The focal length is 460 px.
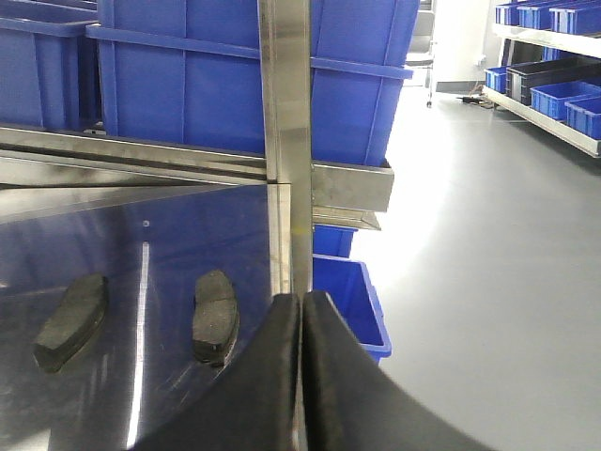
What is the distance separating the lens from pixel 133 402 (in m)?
0.306

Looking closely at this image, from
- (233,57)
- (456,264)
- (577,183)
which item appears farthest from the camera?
(577,183)

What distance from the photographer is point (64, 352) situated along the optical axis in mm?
341

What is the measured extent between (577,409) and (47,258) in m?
1.302

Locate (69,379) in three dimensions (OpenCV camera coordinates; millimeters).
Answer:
(-162, 118, 325)

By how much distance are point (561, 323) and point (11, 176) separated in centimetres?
155.4

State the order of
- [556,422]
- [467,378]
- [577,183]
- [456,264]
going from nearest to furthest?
[556,422]
[467,378]
[456,264]
[577,183]

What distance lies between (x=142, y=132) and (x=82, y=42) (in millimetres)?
155

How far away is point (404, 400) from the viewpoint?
71 mm

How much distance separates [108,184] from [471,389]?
1089 mm

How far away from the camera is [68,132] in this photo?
2.365ft

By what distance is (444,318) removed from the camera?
1.532m

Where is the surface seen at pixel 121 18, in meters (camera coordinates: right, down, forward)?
(-0.251, -0.270, 0.651)

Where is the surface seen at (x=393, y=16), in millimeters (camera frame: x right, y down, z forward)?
(131, -273, 652)

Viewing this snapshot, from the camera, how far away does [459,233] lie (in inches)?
79.18

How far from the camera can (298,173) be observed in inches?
24.99

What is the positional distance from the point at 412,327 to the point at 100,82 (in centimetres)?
118.6

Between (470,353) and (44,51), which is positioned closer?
(44,51)

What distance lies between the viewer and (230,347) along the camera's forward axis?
342 mm

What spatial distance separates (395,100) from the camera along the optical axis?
704mm

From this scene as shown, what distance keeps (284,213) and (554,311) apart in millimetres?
1351

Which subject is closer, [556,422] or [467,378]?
[556,422]

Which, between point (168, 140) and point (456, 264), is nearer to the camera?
point (168, 140)
